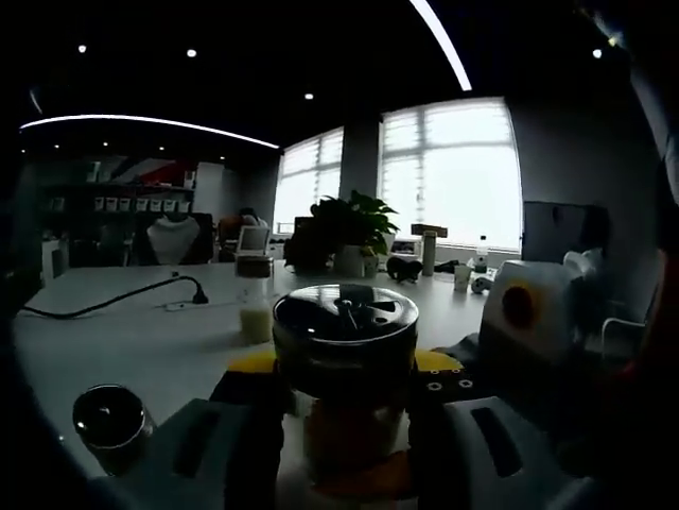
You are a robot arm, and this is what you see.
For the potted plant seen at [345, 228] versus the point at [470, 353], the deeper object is the potted plant seen at [345, 228].
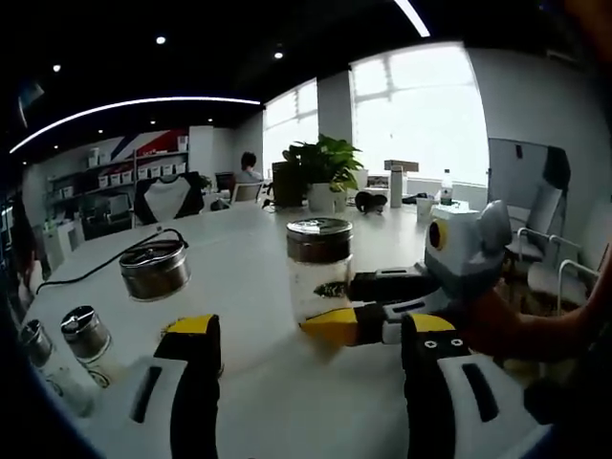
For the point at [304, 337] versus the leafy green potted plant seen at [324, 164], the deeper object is the leafy green potted plant seen at [324, 164].
